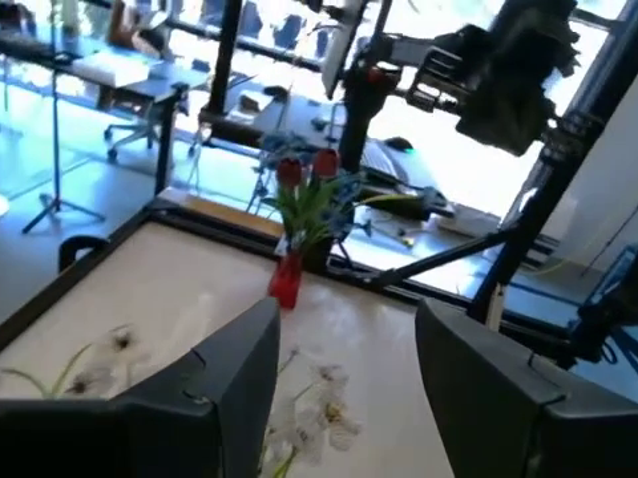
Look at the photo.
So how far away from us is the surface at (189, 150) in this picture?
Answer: 3.05 metres
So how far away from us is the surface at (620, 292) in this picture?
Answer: 0.84 metres
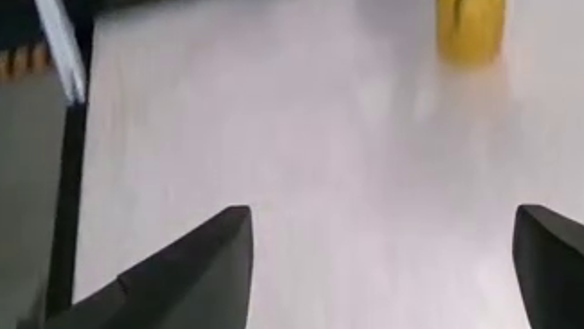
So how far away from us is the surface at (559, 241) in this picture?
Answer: 0.09 metres
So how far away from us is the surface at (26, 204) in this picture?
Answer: 1.46 metres
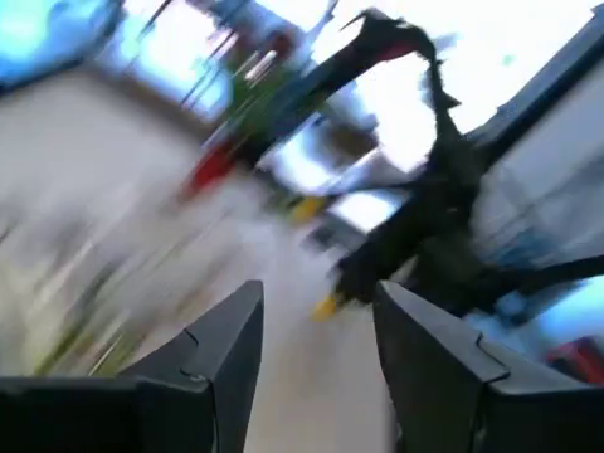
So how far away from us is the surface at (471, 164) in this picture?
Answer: 0.48 metres
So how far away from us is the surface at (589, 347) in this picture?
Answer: 2.86 metres
